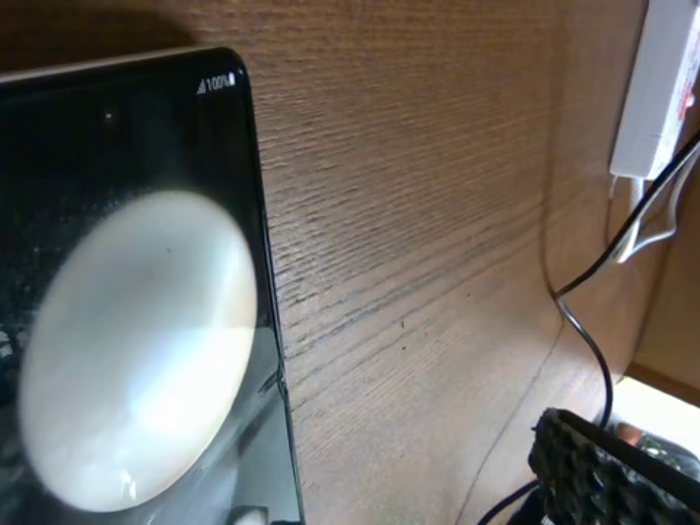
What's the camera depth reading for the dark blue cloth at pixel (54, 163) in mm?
I can't find the dark blue cloth in this picture.
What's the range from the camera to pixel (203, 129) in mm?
From the viewpoint of this photo, pixel (203, 129) is 82 mm away.
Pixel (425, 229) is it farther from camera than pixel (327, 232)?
Yep
